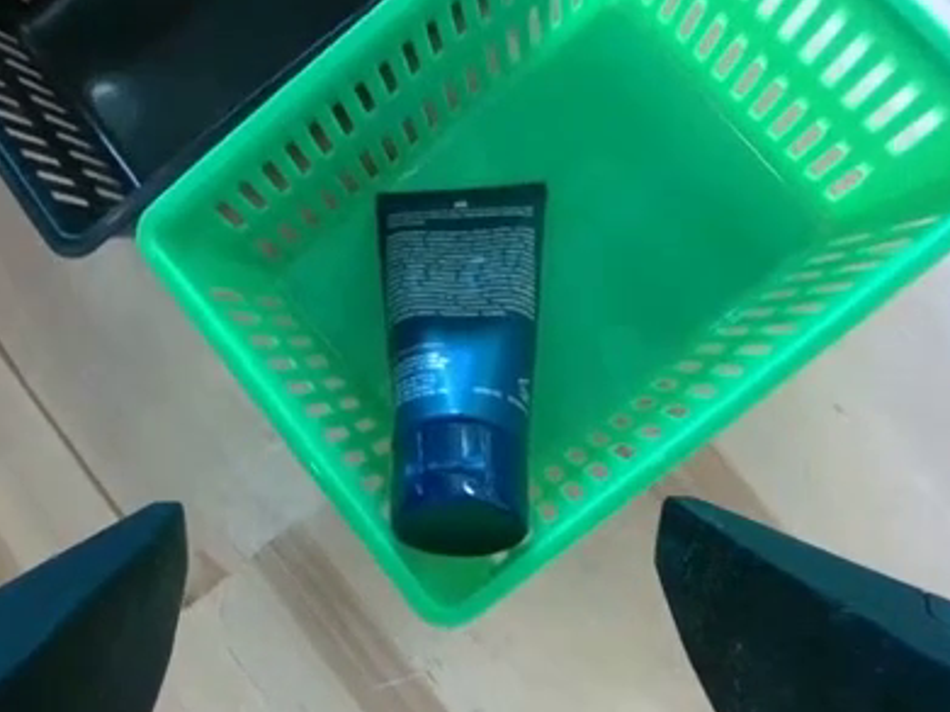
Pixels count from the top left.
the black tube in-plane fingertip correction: Right 0.9cm, up 0.6cm
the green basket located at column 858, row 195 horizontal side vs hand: Right
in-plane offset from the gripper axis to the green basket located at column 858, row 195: Right 10.7cm, up 3.9cm
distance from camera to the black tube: 17.2cm
